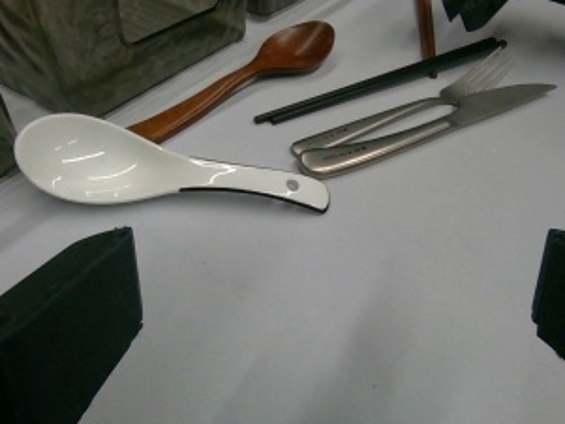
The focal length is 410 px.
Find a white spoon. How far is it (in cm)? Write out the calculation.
Position in the image: (85, 160)
Edges: (16, 146), (325, 207)
Apparent span = √((325 - 16)² + (207 - 146)²) = 315 px
True span ≈ 13.4 cm
Depth = focal length · true span / apparent span = 410 · 13.4 / 315 = 17.4 cm
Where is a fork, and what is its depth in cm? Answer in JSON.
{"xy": [487, 74], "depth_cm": 31.7}
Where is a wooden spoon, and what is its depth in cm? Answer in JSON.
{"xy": [293, 51], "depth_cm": 26.6}
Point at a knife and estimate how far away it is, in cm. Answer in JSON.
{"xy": [329, 162], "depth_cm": 21.4}
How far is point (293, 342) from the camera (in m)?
0.153
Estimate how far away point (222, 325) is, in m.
0.153
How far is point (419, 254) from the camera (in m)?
0.190
